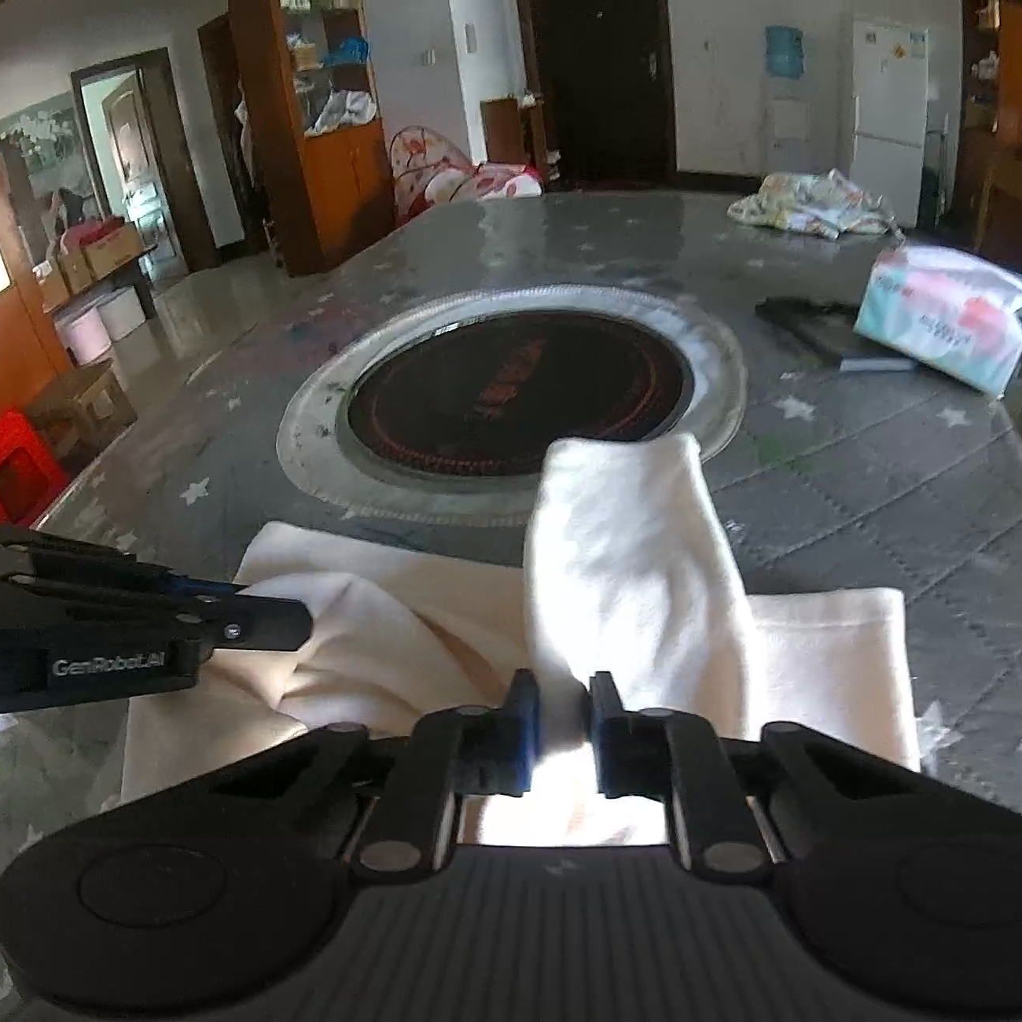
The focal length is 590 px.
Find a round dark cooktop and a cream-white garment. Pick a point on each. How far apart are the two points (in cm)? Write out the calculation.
Round dark cooktop: at (480, 395), depth ≈ 36.1 cm
Cream-white garment: at (629, 583), depth ≈ 21.5 cm
Offset across the image ≈ 13.3 cm
Depth offset = 36.1 - 21.5 = 14.6 cm
Straight-line distance = sqrt(offset across the image^2 + depth offset^2) = sqrt(13.3^2 + 14.6^2) = 19.7 cm
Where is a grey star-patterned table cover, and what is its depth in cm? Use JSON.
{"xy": [847, 480], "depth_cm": 27.1}
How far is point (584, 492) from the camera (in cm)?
26.1
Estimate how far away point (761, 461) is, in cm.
28.7
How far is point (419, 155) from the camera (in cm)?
290.4
